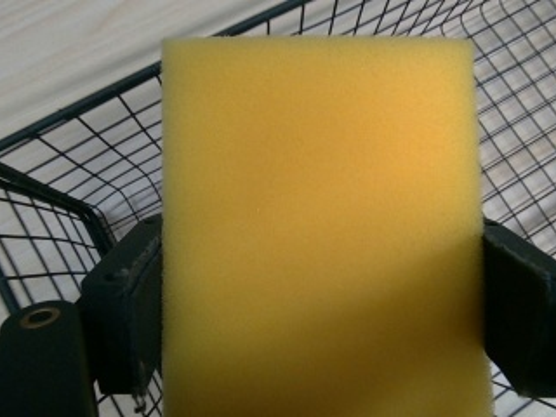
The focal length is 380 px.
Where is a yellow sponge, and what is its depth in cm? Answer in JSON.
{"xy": [324, 195], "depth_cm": 7.4}
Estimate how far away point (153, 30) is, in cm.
19.2
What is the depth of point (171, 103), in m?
0.074
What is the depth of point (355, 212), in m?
0.074
